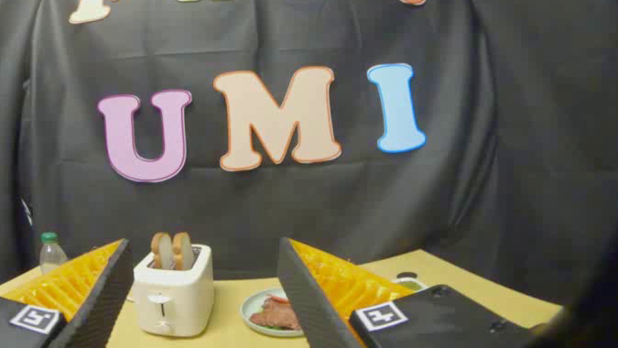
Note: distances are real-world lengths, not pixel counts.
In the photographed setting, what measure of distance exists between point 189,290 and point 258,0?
0.931 meters

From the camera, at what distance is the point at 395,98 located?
0.898 meters

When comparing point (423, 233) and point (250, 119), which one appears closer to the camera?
point (250, 119)

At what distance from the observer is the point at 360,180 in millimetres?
893

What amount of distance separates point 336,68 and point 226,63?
333 millimetres

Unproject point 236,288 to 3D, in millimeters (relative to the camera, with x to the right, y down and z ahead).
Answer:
(-160, 346, 712)

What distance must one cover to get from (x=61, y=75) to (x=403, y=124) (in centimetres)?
113.7

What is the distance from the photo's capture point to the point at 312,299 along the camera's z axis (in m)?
0.107

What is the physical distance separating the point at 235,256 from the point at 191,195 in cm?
24.7

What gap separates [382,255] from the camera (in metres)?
0.919

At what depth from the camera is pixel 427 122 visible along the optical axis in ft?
3.030

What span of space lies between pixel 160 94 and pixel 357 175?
642 mm

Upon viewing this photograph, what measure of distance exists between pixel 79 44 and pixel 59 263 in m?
0.819

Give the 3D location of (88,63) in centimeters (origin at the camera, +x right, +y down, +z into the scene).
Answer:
(-68.8, -39.5, 70.1)

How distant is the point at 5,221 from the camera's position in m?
0.595

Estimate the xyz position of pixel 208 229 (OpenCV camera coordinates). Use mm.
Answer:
(-277, 190, 819)

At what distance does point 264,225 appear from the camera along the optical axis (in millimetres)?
849

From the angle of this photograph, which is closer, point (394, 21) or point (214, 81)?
point (214, 81)

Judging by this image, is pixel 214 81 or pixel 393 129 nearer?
pixel 214 81

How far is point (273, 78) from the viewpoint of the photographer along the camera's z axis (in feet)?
2.699

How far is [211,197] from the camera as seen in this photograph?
81.4 centimetres
